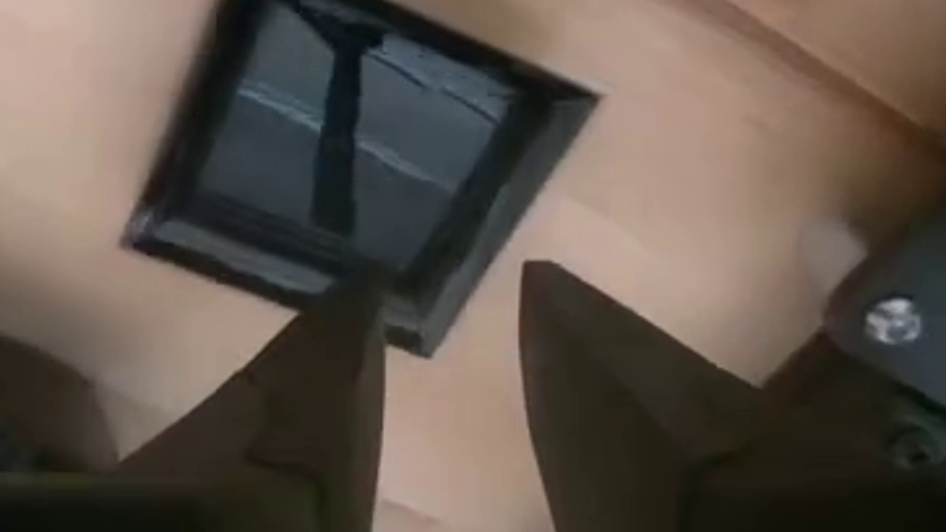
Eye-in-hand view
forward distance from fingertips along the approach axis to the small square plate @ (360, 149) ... 5.2 centimeters
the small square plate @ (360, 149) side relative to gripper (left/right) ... Left
